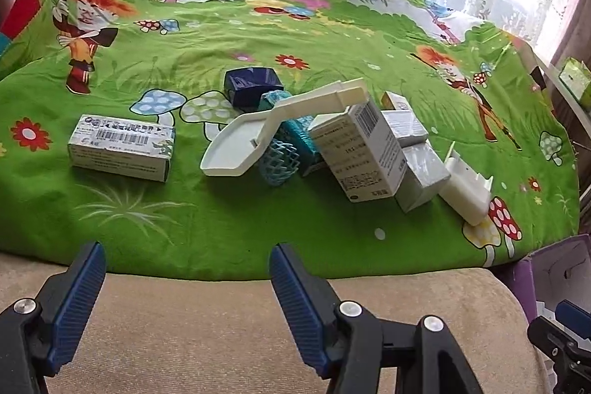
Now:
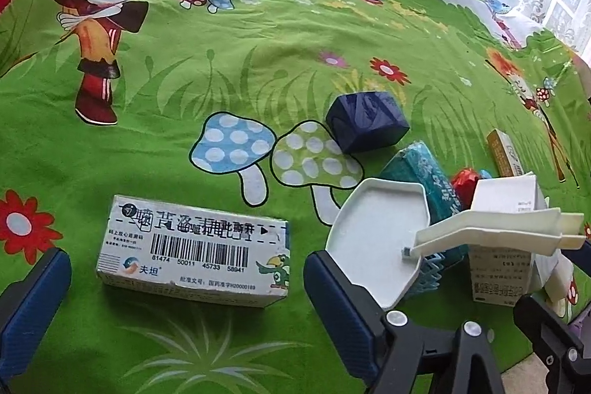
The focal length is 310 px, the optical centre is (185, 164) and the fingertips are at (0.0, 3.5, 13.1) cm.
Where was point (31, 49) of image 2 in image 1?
[40, 55]
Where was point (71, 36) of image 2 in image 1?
[66, 48]
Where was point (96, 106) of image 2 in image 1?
[78, 85]
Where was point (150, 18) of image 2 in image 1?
[118, 38]
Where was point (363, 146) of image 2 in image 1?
[245, 101]
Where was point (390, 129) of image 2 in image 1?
[262, 87]
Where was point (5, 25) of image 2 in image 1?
[24, 38]
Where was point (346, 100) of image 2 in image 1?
[233, 73]
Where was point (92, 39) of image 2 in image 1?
[78, 49]
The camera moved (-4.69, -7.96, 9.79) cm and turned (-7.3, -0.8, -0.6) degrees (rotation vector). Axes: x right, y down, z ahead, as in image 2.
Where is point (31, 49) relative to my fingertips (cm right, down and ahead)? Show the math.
Match in image 1: (40, 55)
Lens distortion: too large to triangulate
Depth by eye ≈ 20.0 cm
Right of the camera ≈ -11.5 cm
Down from the camera ≈ -8.6 cm
From the fingertips = (right, down, depth) - fingertips = (-11.5, -8.6, 20.0) - (0.0, 3.5, 13.1) = (-11.5, -12.1, 6.9) cm
Between the fingers? no
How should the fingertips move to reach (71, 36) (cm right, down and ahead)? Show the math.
Match in image 1: (66, 48)
Lens distortion: too large to triangulate
Depth by eye ≈ 19.0 cm
Right of the camera ≈ -7.8 cm
Down from the camera ≈ -8.8 cm
From the fingertips = (right, down, depth) - fingertips = (-7.8, -8.8, 19.0) - (0.0, 3.5, 13.1) = (-7.8, -12.3, 5.9) cm
Between the fingers? no
